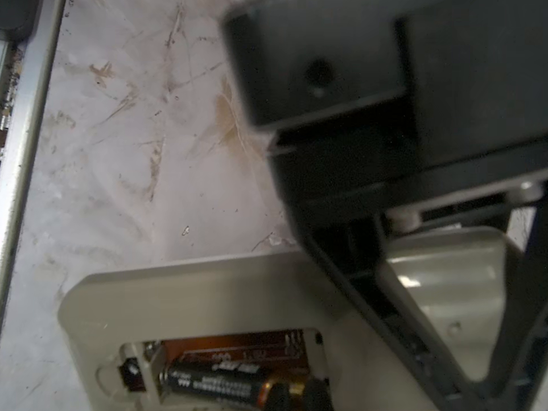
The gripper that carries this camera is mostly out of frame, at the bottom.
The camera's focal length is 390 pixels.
Give the lateral move that would center the gripper on the dark copper-ended battery. Give it in cm.
Left: 1.6 cm
Ignoring left-right and up-down, how far ahead of the fingers along the gripper's pointing direction is the dark copper-ended battery? Give it in cm.
1.0 cm
